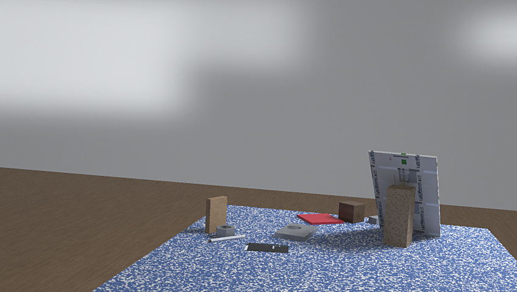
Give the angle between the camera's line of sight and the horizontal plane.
Approx. 5 deg.
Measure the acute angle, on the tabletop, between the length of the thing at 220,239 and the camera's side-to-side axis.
Approx. 35 deg.
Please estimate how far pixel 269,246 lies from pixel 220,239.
Approx. 0.10 m.
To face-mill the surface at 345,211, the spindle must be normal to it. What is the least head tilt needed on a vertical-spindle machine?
Approx. 90 deg.
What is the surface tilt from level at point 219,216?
Approx. 90 deg.
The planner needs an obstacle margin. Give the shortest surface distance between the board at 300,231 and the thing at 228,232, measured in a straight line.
Approx. 0.09 m.
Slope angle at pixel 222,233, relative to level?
Approx. 90 deg.
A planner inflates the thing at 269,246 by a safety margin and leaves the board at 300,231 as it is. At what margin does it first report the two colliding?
Approx. 0.05 m.
